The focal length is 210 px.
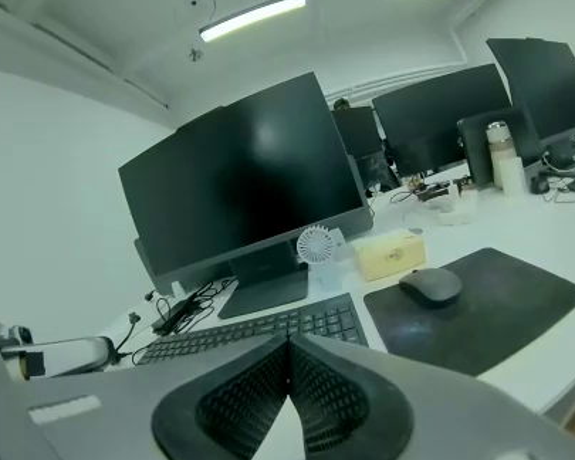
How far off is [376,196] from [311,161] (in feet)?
2.71

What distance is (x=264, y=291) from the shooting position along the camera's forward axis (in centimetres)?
48.0

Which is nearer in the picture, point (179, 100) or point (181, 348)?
point (181, 348)

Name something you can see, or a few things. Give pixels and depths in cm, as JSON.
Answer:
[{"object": "mouse", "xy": [432, 286], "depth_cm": 26.8}, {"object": "small fan", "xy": [320, 246], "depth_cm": 38.0}]

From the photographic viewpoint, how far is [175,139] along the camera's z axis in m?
0.43

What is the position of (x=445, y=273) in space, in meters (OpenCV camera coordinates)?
(0.241, 0.066, 0.282)

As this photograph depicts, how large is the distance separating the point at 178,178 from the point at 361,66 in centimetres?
357.1

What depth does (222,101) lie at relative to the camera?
3081 millimetres

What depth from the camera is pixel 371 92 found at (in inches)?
109.09

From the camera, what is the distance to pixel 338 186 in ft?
1.36

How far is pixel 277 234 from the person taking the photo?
44.0cm

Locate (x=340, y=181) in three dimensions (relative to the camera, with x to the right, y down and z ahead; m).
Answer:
(0.104, -0.097, 0.413)

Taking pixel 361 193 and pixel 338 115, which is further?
pixel 338 115

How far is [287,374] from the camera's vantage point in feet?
0.33

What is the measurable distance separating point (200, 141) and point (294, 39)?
139.36 inches

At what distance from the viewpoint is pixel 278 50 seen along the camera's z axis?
2806 mm

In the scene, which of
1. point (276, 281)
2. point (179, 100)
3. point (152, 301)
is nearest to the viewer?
point (276, 281)

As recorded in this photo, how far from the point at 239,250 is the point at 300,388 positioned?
0.38 metres
